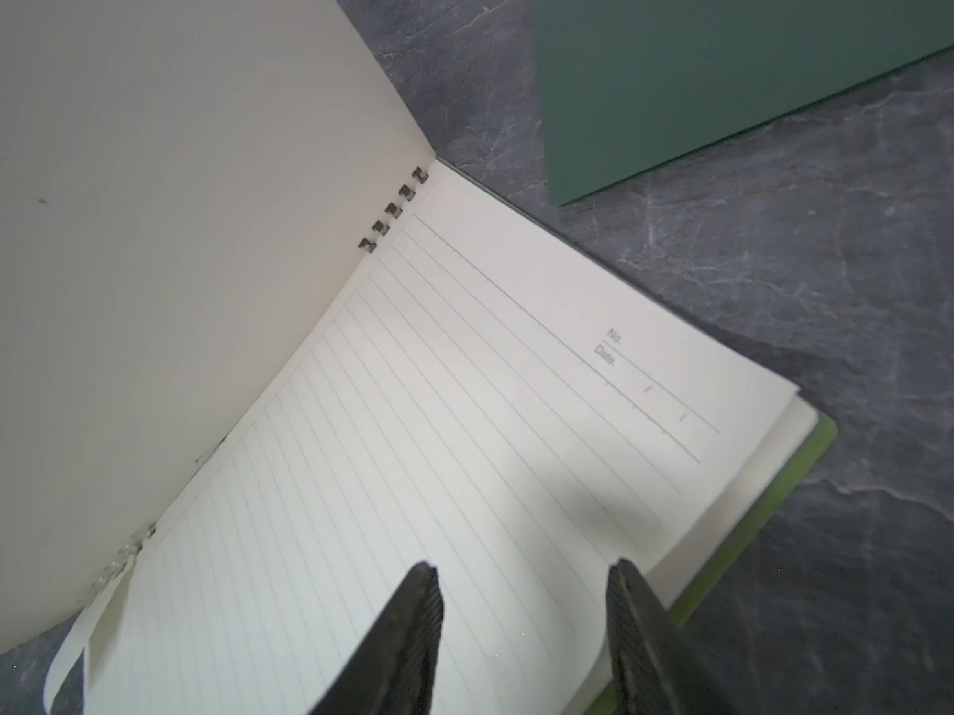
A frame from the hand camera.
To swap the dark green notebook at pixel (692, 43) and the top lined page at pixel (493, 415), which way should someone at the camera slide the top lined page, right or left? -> right
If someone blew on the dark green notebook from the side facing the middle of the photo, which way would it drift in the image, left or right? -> right
